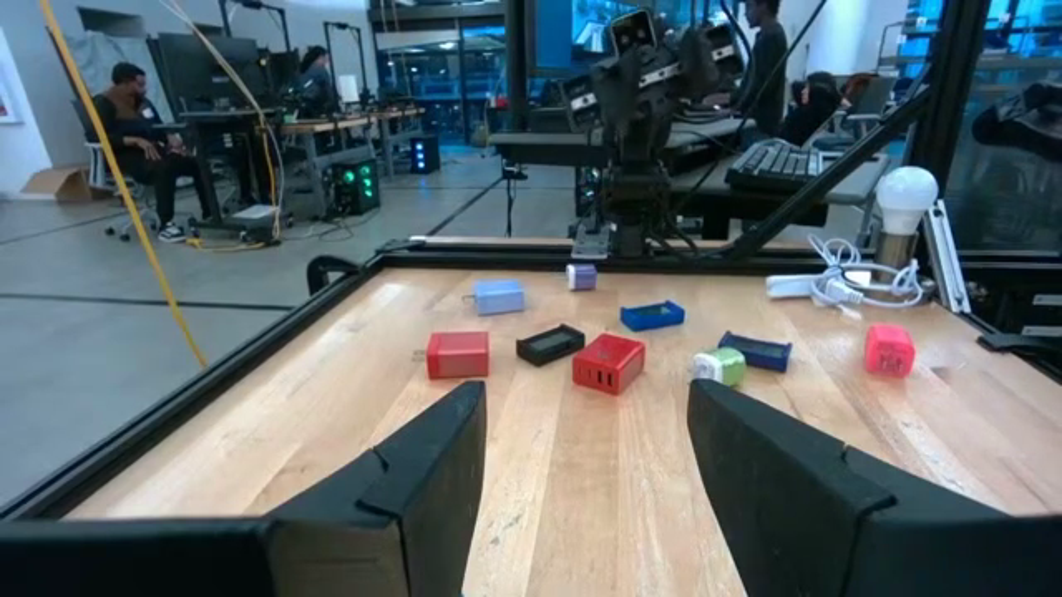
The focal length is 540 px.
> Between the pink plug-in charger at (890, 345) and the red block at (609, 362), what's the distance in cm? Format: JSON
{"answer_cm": 24.9}
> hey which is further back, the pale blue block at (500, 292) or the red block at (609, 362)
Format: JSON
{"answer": "pale blue block"}
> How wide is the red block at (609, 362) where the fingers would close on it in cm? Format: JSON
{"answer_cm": 5.8}
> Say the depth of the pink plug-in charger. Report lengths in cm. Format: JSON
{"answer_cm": 46.9}
